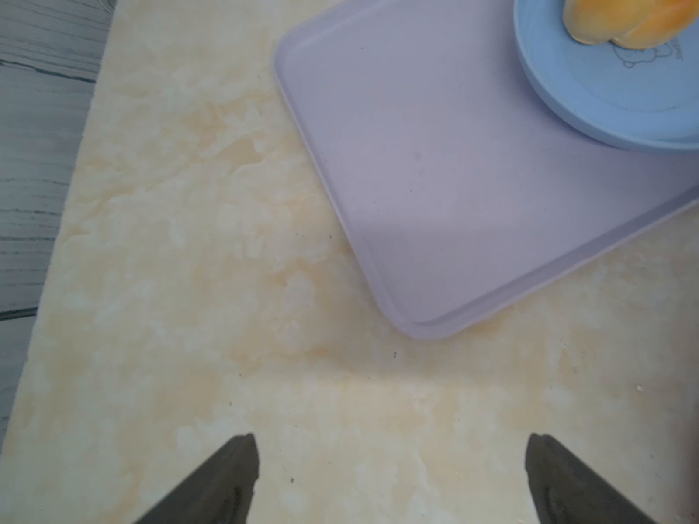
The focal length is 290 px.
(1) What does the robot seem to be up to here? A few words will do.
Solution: Possibly handling the bread-like item
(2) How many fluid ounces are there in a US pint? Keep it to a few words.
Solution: 16 US fluid ounces
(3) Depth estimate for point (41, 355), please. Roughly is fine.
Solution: About 23cm.
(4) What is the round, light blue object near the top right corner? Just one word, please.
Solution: Plate
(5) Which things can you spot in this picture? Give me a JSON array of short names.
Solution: ["purple tray", "blue plate", "golden bread-like item", "cream marbled surface", "grey wood-grain surface", "dark gripper fingers"]
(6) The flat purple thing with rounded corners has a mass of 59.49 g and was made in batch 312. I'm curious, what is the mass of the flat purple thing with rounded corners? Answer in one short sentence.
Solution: Its mass is 59.49 g.
